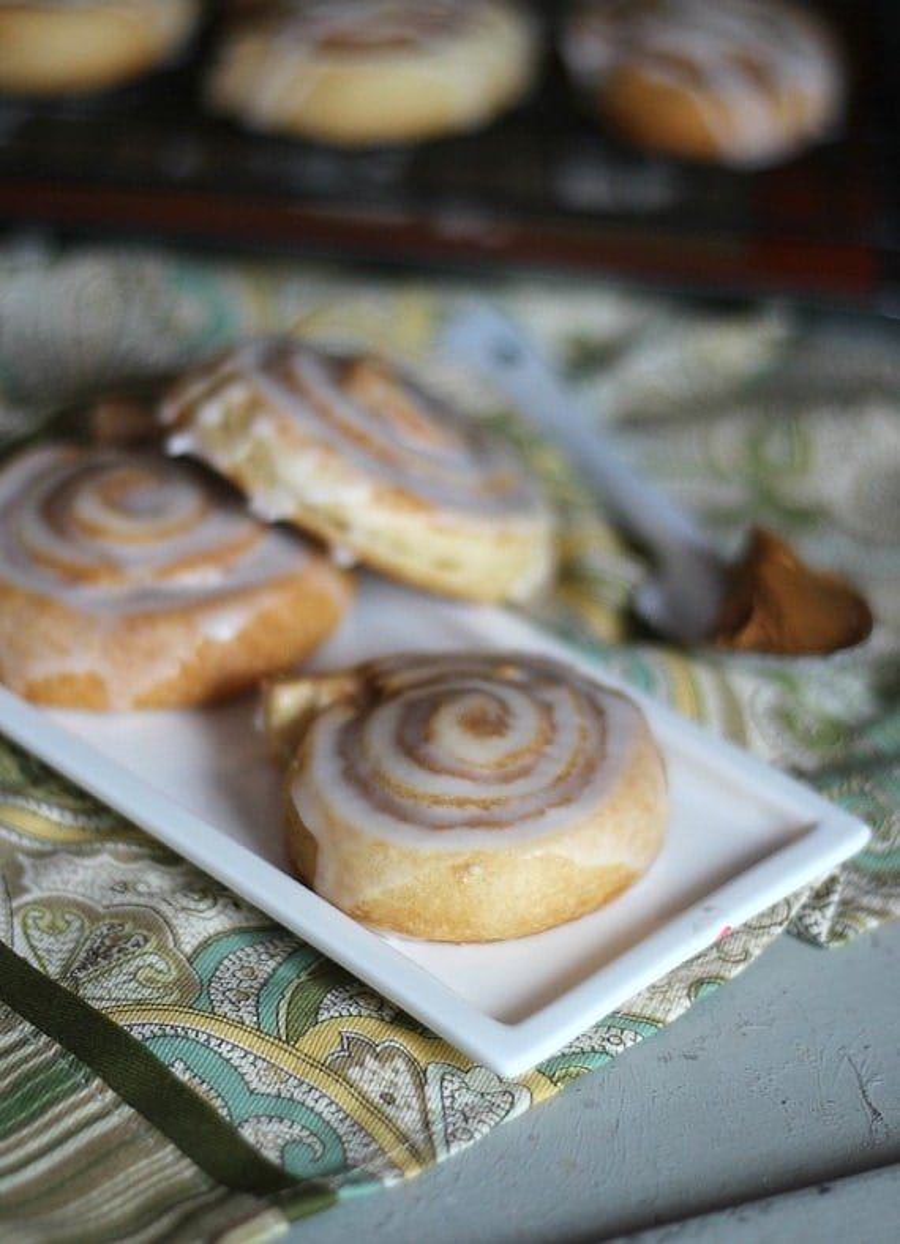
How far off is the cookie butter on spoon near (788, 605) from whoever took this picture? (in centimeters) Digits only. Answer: 59.7
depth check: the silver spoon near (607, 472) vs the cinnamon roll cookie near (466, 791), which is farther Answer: silver spoon
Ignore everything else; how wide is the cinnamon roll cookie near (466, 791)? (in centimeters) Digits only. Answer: 7.7
